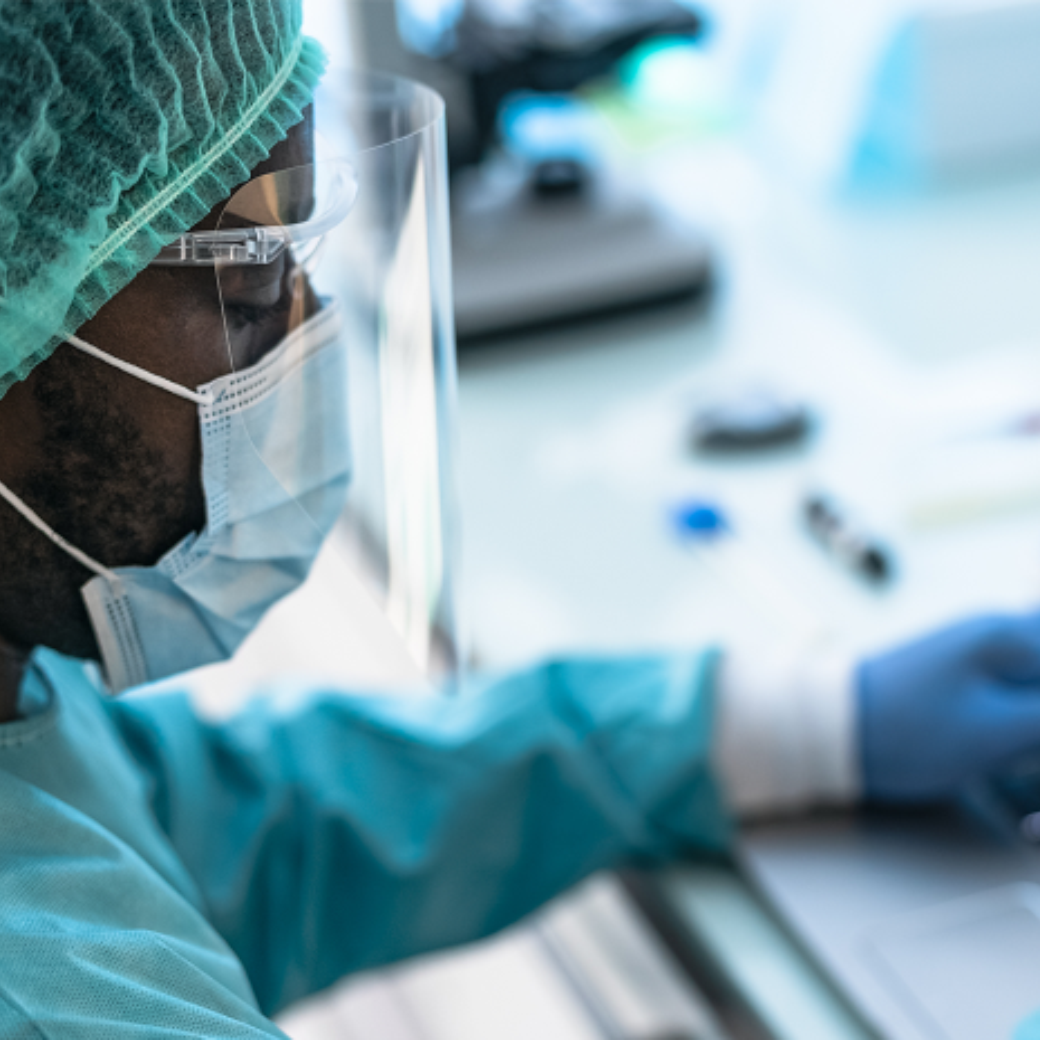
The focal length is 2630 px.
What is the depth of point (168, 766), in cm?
116.4
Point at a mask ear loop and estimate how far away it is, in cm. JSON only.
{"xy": [90, 347], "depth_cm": 93.5}
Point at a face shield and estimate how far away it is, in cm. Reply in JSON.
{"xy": [350, 383], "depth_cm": 104.9}
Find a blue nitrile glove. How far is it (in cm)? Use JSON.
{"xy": [1009, 698], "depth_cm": 120.1}
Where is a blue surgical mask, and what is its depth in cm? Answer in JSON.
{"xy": [244, 515], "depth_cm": 100.5}
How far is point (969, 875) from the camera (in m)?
1.159
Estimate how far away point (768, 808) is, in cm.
120.3
